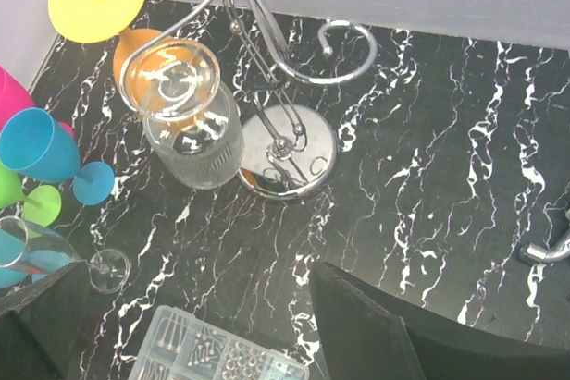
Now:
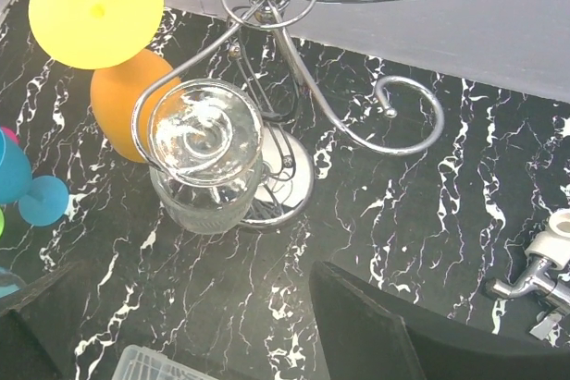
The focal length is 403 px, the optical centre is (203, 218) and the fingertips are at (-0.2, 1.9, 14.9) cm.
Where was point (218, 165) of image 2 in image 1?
[187, 105]
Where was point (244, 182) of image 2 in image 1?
[222, 117]
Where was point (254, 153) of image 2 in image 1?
[213, 86]
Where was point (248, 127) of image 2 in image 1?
[210, 72]
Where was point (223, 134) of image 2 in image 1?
[190, 79]
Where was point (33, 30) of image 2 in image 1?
[51, 15]
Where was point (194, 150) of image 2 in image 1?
[168, 94]
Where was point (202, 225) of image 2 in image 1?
[192, 169]
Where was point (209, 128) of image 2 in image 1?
[179, 75]
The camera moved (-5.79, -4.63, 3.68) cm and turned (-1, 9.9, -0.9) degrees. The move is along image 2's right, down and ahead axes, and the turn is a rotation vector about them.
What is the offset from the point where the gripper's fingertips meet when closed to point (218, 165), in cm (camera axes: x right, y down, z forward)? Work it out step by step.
Same point in image 1: (187, 105)
Lens distortion: small
Without the rotation = (187, 105) rotated by (1, -9.9, 0.9) degrees = (118, 94)
Shift in x = 118 - 218 = -100 px
Pixels from centre = 118 - 203 = -85 px
Depth = (focal length * move right - pixels from centre * move ahead) / shift = (403 * (-5.79) - (-85) * 3.68) / (-100) = (-2333.37 - (-312.8)) / (-100) = -2020.57 / (-100) = 20.2 cm
Right of the camera = (x - centre x) * depth / focal length = (218 - 203) * 20.2 / 403 = 0.8 cm
Down from the camera = (y - centre y) * depth / focal length = (165 - 218) * 20.2 / 403 = -2.7 cm
From the fingertips = (right, down, depth) - fingertips = (0.8, -2.7, 20.2) - (-0.2, 1.9, 14.9) = (1.0, -4.6, 5.3) cm
Between the fingers? no
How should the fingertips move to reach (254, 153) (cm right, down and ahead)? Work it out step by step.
Same point in image 1: (213, 86)
Lens distortion: small
Without the rotation = (213, 86) rotated by (1, -9.9, 0.9) degrees = (145, 76)
Shift in x = 145 - 254 = -109 px
Pixels from centre = 145 - 203 = -58 px
Depth = (focal length * move right - pixels from centre * move ahead) / shift = (403 * (-5.79) - (-58) * 3.68) / (-109) = (-2333.37 - (-213.44)) / (-109) = -2119.93 / (-109) = 19.4 cm
Right of the camera = (x - centre x) * depth / focal length = (254 - 203) * 19.4 / 403 = 2.5 cm
Down from the camera = (y - centre y) * depth / focal length = (153 - 218) * 19.4 / 403 = -3.1 cm
From the fingertips = (right, down, depth) - fingertips = (2.5, -3.1, 19.4) - (-0.2, 1.9, 14.9) = (2.7, -5.0, 4.5) cm
Between the fingers? no
